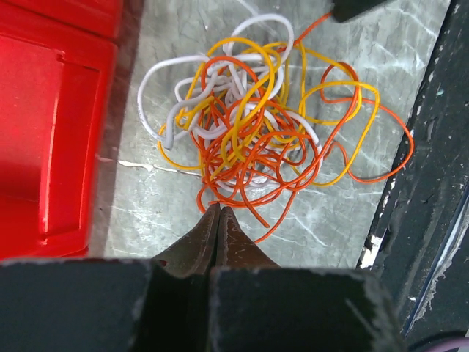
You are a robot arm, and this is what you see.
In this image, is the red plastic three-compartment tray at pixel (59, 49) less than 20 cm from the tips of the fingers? yes
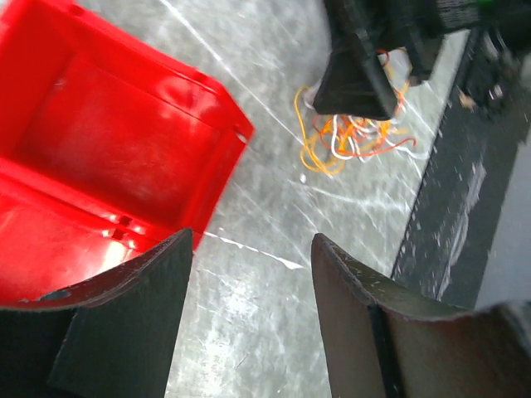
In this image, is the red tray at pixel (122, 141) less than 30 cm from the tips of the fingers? yes
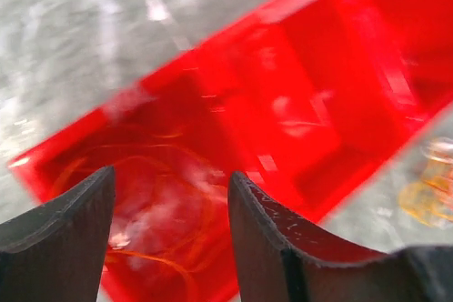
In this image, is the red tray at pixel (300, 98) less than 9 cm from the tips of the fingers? no
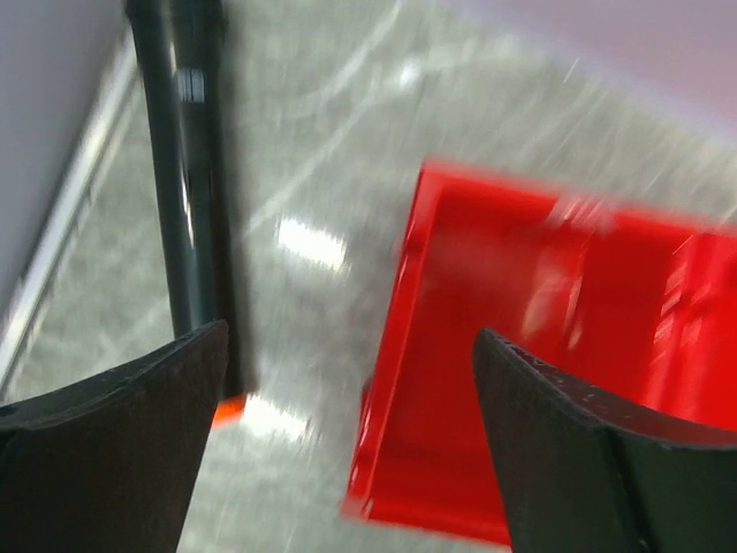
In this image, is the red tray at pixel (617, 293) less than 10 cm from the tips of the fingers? no
